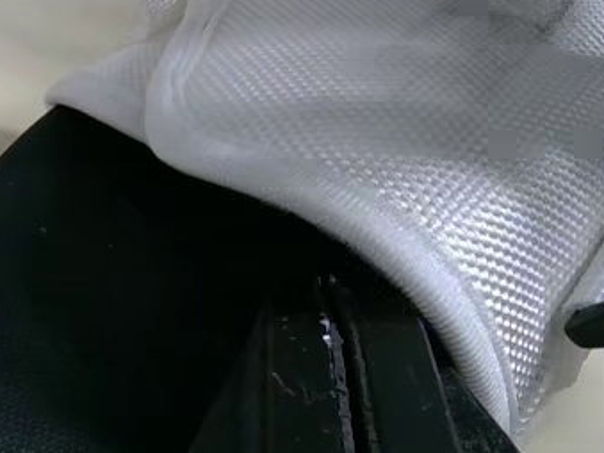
> Of the two, the spot at [421, 321] and the spot at [318, 143], which one is farther back?
A. the spot at [318, 143] B. the spot at [421, 321]
A
> Which is nearer to us in this shot, the spot at [316, 314] or the spot at [36, 213]?
A. the spot at [36, 213] B. the spot at [316, 314]
B
> From the camera, how far is the spot at [305, 371]?
A. 15 millimetres B. 32 millimetres C. 66 millimetres D. 135 millimetres
C
> Give me the range from the camera to the spot at [428, 359].
A. 136 millimetres B. 35 millimetres C. 69 millimetres
C
> How far is the spot at [104, 341] from where the picture was taken?
A. 71 millimetres B. 105 millimetres
B
> What's the distance between the spot at [318, 143] and the spot at [316, 314]?
A. 66 millimetres B. 32 millimetres
B
> Distance from the spot at [421, 321] to the spot at [428, 359]? (Unit: millimeters)
6 millimetres.
